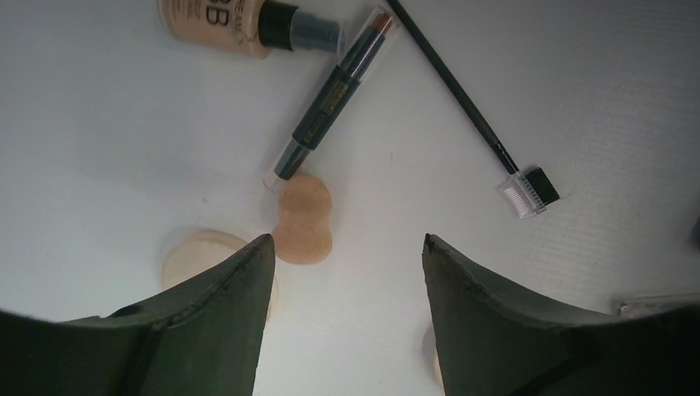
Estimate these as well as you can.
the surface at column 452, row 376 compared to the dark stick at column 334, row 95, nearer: surface at column 452, row 376
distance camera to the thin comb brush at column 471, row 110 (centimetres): 19.5
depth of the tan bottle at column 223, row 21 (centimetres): 17.4
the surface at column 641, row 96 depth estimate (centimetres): 18.0
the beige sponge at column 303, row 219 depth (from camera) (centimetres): 20.5
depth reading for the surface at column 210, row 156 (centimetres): 23.8
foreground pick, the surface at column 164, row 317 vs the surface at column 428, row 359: surface at column 164, row 317
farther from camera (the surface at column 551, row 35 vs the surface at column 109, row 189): surface at column 109, row 189
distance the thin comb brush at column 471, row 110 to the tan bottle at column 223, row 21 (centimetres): 13.7
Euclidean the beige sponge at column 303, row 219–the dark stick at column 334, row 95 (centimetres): 7.2
